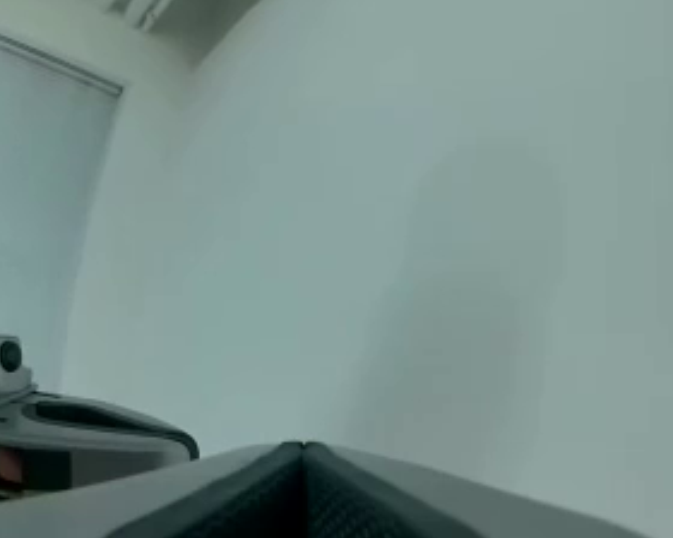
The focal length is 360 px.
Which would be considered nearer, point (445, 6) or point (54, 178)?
point (445, 6)

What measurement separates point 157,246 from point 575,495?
1281 millimetres

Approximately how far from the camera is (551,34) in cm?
43.7

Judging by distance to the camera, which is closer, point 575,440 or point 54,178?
point 575,440

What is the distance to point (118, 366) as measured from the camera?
46.38 inches

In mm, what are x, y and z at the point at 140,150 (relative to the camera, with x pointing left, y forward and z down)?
(782, 1300, -486)

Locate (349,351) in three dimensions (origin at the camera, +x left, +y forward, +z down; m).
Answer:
(-0.021, 0.555, 0.129)

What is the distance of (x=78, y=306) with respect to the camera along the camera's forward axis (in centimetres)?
109.5

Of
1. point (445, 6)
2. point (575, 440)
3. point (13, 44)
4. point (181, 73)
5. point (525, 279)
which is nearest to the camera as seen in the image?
point (575, 440)

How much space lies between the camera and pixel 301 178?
73.3cm

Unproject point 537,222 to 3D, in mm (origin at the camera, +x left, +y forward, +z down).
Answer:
(-245, 417, -57)

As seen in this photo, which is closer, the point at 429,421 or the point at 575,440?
the point at 575,440

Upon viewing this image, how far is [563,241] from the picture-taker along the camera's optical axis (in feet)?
1.289

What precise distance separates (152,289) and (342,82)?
0.881m

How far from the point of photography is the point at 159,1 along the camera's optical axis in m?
1.196

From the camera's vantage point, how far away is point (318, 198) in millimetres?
685

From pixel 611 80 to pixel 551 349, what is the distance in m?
0.342

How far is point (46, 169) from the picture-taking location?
1.050m

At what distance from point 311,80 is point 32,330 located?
46.96 inches

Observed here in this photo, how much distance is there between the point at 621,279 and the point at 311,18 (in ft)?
3.133

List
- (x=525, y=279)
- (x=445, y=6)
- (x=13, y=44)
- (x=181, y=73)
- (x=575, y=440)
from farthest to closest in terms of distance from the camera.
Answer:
(x=181, y=73), (x=13, y=44), (x=445, y=6), (x=525, y=279), (x=575, y=440)

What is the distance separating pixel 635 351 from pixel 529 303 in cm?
12.7

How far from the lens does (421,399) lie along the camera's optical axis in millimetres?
465
